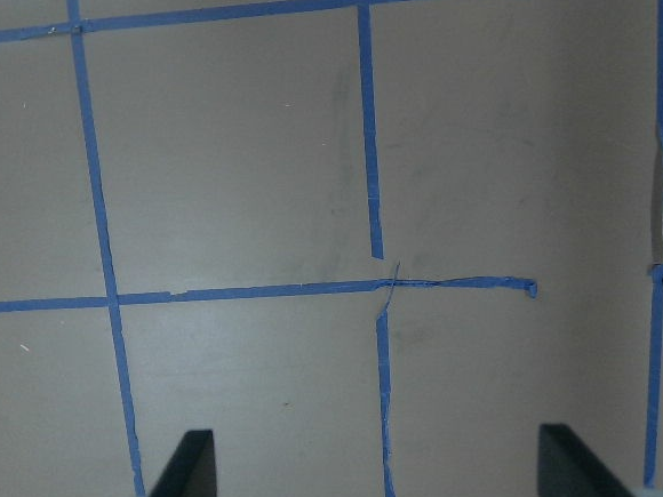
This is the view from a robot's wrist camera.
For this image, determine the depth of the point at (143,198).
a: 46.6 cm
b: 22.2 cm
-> a
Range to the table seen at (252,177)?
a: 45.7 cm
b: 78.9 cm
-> a
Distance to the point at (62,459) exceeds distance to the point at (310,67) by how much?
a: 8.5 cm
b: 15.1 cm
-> a
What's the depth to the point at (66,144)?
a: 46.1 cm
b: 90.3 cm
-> a
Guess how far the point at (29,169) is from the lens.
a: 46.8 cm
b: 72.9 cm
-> a
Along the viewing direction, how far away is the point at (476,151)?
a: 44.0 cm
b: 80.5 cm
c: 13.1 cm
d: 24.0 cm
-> a
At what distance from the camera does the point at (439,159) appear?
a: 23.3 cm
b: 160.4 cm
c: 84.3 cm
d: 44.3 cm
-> d
